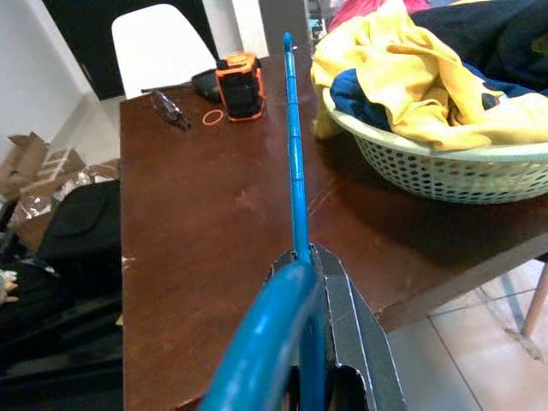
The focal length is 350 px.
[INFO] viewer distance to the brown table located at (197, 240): 34.5 cm
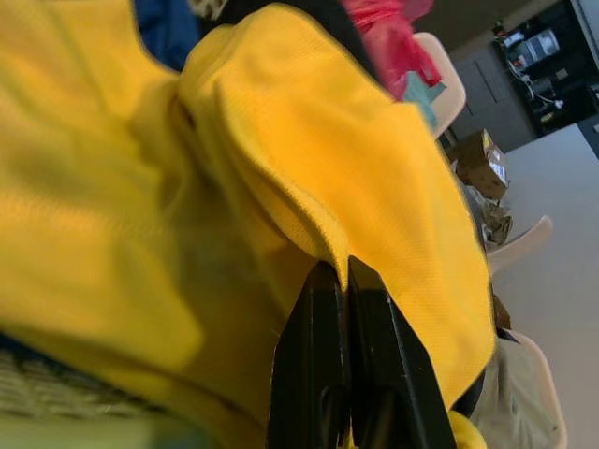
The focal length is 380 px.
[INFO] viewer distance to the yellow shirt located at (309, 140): 13.2 cm
